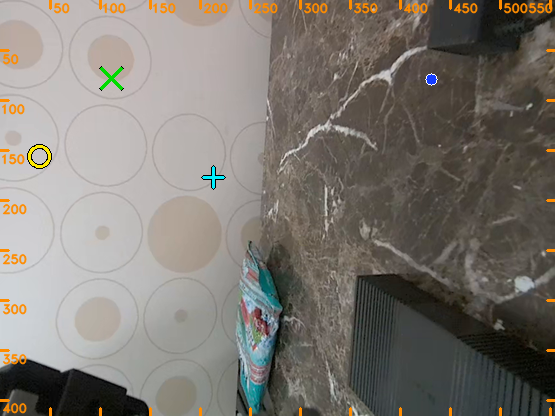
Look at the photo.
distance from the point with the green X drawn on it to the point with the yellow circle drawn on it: 5.3 inches
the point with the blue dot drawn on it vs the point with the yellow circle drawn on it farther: the point with the yellow circle drawn on it
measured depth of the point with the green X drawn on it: 23.3 inches
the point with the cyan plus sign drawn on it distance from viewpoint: 25.2 inches
